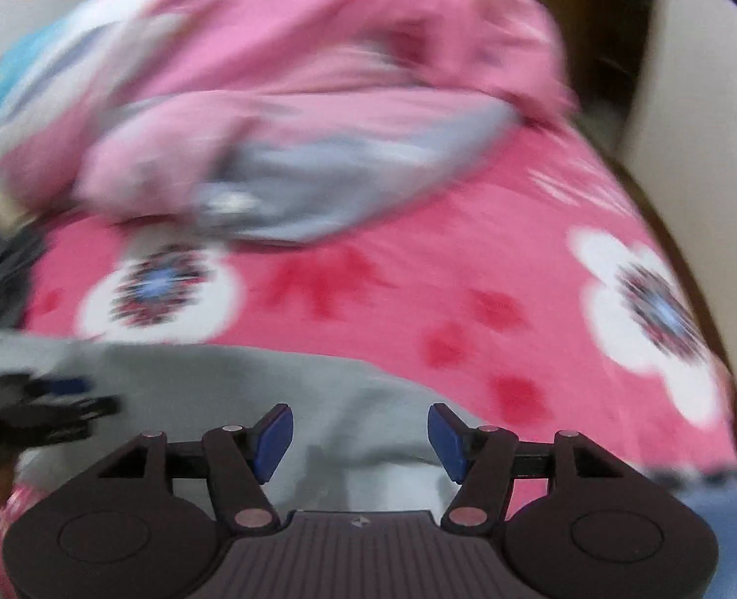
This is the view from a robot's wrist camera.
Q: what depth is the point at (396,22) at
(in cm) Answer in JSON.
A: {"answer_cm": 46}
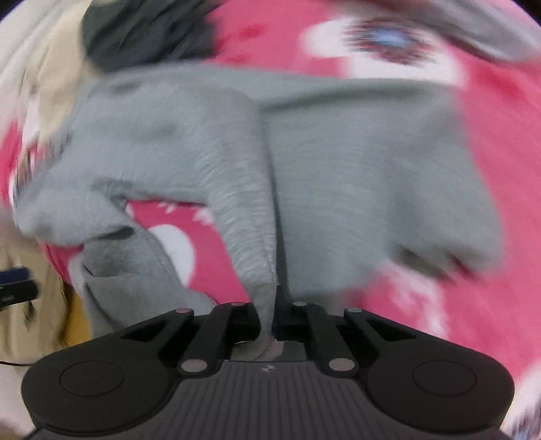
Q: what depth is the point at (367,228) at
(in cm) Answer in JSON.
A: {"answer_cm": 22}
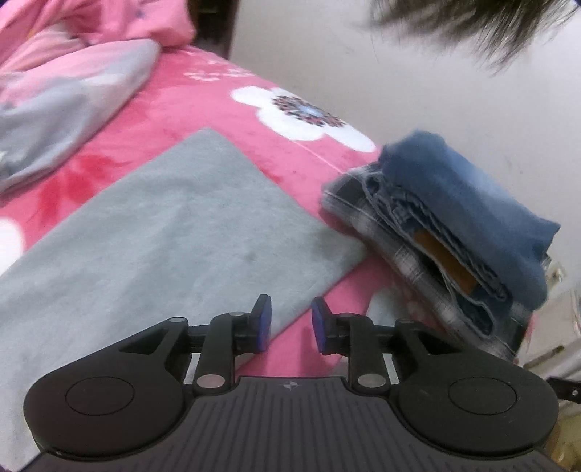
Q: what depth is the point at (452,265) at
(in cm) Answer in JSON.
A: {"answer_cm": 18}
